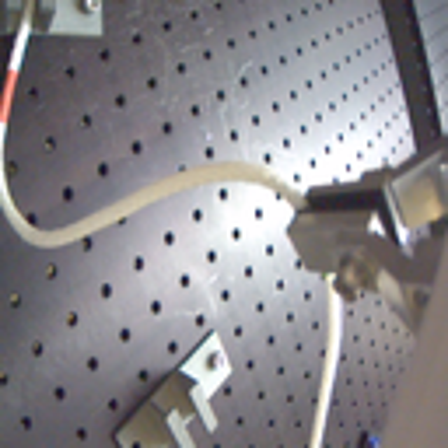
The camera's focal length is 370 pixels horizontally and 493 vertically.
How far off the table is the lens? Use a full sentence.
The lens's height over the table is 218 mm.

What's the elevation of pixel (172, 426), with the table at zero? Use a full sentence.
Relative to the table, the height of pixel (172, 426) is 31 mm.

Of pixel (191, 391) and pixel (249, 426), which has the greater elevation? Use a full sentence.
The one that's higher is pixel (191, 391).

